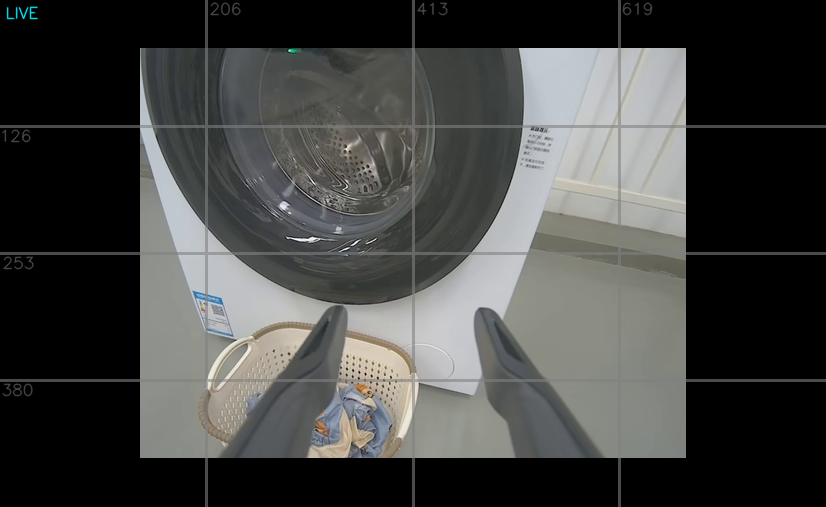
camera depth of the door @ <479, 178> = 36 centimetres
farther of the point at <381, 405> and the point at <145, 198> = The point at <145, 198>
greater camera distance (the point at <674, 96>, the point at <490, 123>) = The point at <674, 96>
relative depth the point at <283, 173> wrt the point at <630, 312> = -45 centimetres
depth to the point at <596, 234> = 124 centimetres
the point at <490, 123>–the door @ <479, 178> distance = 6 centimetres
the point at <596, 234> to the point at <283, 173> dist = 116 centimetres
